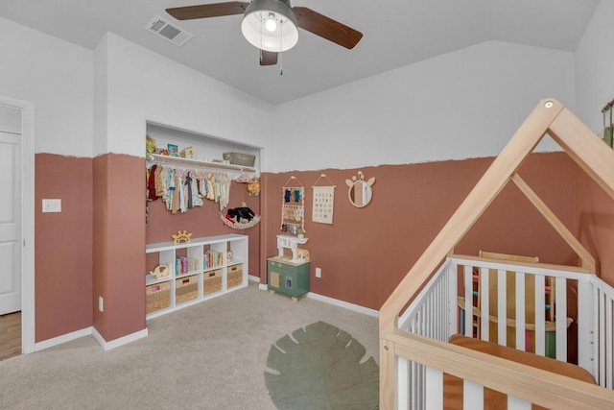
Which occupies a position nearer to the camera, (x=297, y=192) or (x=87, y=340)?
(x=87, y=340)

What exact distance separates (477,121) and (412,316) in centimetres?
201

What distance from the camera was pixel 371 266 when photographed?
2.87 meters

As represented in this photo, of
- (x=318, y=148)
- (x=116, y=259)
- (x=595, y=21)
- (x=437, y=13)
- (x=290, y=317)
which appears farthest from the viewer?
(x=318, y=148)

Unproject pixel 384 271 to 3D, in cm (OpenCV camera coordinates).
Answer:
(85, 73, 278)

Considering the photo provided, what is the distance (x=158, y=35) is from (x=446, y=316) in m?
3.24

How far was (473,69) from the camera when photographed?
2.28 meters

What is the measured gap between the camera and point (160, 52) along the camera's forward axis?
8.07 ft

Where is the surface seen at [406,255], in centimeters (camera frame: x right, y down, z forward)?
(103, 53, 263)

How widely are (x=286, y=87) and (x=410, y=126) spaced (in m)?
1.57

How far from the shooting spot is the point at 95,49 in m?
2.38

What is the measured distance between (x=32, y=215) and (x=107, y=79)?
1305 millimetres

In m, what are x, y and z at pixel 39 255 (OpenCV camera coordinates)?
(-2.27, 0.43, 2.15)

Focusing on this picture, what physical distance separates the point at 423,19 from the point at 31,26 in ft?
10.4

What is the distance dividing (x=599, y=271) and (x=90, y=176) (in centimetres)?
392

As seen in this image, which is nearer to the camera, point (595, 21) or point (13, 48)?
point (595, 21)

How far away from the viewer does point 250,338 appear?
92.1 inches

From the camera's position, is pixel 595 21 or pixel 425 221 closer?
pixel 595 21

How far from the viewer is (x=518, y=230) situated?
2113 mm

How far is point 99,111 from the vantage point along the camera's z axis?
230cm

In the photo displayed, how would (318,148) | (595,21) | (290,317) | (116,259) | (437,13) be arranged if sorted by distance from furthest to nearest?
(318,148), (290,317), (116,259), (437,13), (595,21)

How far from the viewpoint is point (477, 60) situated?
7.41 ft

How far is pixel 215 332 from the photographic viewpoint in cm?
244
